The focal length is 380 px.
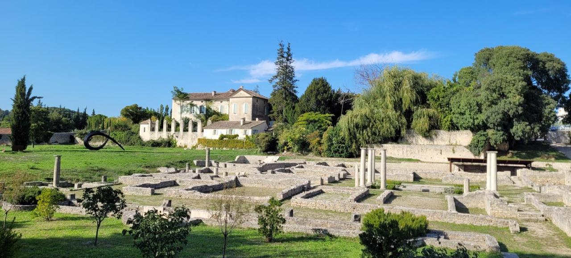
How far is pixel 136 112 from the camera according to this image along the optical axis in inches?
2837

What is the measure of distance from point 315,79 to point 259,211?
44226 millimetres

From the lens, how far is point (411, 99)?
131ft

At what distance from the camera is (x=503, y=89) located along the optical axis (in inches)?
1314

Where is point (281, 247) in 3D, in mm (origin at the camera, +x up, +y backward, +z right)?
(-2977, -9688, -96)

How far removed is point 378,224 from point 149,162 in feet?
93.0

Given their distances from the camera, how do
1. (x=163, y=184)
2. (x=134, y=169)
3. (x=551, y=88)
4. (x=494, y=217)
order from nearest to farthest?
(x=494, y=217), (x=163, y=184), (x=134, y=169), (x=551, y=88)

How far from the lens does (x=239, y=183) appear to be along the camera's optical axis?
24078mm

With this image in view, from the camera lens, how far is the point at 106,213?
9.71 metres

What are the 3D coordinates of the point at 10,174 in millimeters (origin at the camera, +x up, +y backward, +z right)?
(-2619, -22062, -15805)

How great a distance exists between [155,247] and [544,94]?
3951 centimetres

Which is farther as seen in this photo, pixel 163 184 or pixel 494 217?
pixel 163 184

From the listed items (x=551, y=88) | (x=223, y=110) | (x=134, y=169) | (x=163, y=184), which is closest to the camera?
(x=163, y=184)

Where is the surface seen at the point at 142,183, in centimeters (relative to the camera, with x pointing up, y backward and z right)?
(-307, -2147, -801)

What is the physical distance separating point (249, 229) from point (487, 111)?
2965 centimetres

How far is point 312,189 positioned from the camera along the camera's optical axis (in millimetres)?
20562

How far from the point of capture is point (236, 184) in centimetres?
2358

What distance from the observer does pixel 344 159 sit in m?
38.9

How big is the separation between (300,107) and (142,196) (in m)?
34.4

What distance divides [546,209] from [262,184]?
1448cm

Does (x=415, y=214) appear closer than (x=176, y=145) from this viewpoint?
Yes

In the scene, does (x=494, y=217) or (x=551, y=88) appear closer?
(x=494, y=217)

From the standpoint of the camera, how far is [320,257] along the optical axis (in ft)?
28.4
